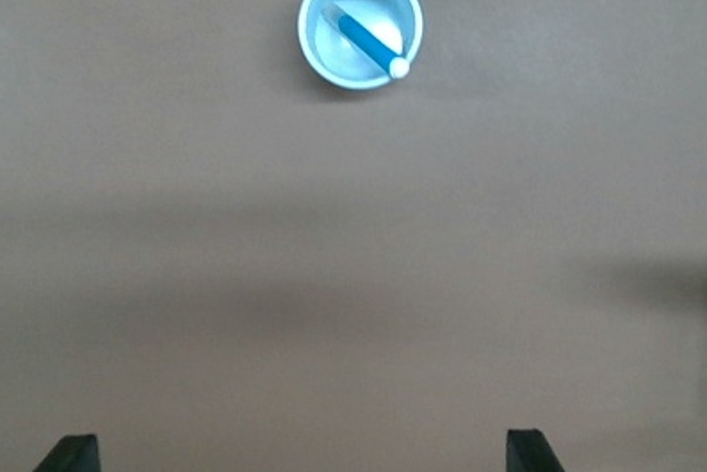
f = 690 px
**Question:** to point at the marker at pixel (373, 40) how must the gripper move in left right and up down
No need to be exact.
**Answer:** 1 in to the right, then 5 in up

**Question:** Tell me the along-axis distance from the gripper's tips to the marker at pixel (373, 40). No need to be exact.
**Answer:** 15 in

